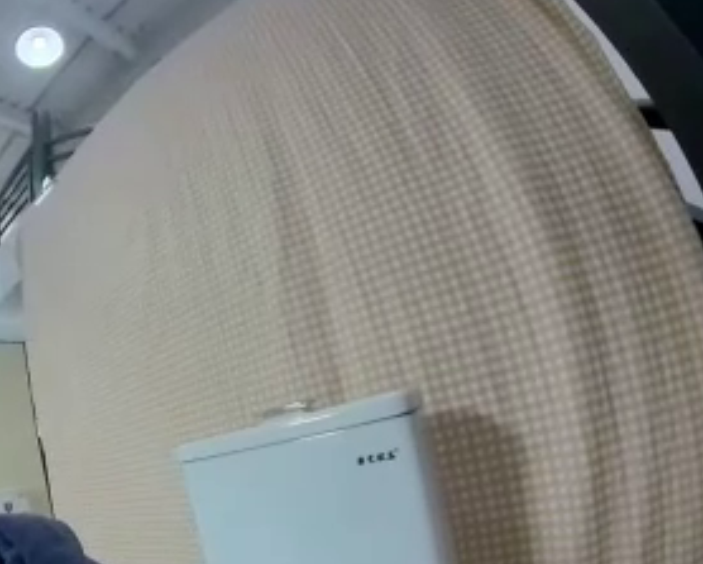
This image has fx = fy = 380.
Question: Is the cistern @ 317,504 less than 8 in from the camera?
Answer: No

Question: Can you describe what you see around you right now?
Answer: I see a white toilet tank with dark lettering on its front, standing before a large checked curtain in beige and brown tones. A round light is lit on the ceiling at the upper left, and something dark blue shows in the lower left corner.

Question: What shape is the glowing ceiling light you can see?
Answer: The ceiling light looks round.

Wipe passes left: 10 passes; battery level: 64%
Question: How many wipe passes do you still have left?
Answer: I have 10 wipe passes left.

